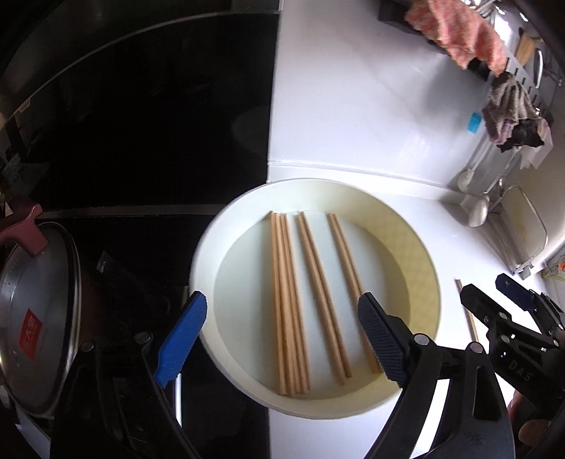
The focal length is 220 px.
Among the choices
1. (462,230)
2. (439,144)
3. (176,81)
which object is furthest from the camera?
(462,230)

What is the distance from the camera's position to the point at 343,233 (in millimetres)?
310

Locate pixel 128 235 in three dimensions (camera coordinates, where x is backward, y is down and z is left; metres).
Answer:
(-0.298, -0.001, 0.259)

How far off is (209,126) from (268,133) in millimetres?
73

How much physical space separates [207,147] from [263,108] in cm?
8.9

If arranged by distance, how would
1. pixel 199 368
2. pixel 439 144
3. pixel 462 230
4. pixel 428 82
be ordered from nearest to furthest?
pixel 199 368 < pixel 428 82 < pixel 439 144 < pixel 462 230

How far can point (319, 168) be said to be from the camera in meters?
0.379

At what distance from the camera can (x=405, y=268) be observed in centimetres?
27.3

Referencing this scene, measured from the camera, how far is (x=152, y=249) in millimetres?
289

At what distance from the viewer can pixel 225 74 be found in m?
0.177

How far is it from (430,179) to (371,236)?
26.0 centimetres

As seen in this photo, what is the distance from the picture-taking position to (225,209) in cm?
24.1

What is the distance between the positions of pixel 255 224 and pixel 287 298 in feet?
0.381

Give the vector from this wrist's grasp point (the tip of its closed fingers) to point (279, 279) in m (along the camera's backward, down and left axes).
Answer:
(-0.120, 0.016, 0.002)

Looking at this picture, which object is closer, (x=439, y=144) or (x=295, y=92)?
(x=295, y=92)

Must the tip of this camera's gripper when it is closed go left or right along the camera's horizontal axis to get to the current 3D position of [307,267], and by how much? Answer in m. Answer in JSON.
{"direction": "right", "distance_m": 0.032}

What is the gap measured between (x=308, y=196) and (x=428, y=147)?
0.285 m

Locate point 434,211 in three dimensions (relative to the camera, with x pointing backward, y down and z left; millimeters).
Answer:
(-411, -57, -353)

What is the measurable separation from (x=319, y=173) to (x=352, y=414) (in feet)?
1.208

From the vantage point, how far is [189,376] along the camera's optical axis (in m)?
0.197

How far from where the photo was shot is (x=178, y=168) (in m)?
0.274

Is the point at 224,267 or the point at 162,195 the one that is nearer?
the point at 224,267

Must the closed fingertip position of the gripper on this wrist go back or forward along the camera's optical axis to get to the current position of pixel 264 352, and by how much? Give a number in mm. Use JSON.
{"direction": "forward", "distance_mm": 75}

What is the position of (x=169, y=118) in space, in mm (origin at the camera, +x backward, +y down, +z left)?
(-210, -143, 137)

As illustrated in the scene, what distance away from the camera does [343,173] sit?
386 mm

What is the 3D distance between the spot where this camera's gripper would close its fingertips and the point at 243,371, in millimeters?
123
